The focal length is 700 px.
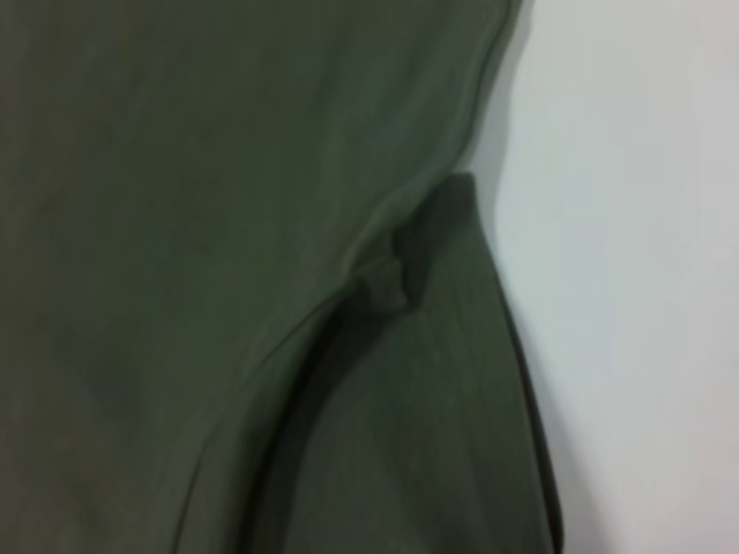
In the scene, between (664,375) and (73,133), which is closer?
(664,375)

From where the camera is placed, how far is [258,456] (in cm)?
20.6

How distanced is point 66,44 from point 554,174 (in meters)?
0.202

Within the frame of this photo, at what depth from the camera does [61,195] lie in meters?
0.256

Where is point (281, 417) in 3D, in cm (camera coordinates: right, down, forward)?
(-2.9, 4.2, 21.3)

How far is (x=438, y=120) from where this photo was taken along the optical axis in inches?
9.74

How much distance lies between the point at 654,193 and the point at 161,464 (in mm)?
181

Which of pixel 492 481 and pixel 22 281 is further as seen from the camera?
pixel 22 281

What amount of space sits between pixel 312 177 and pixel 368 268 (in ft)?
0.155

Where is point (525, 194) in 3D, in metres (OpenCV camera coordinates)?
(0.052, -0.029, 0.242)

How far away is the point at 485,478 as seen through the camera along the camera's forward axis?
20.3 cm

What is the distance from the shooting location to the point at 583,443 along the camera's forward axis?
207mm

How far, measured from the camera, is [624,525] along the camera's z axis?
0.197m

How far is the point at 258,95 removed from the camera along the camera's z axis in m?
0.267

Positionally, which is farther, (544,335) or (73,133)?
(73,133)

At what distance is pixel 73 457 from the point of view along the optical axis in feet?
0.709

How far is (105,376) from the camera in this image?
0.743 feet

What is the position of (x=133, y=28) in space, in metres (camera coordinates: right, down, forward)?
(-0.099, -0.102, 0.288)

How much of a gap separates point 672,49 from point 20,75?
0.253 m

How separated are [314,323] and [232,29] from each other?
13.9 centimetres

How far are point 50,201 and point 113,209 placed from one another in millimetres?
25
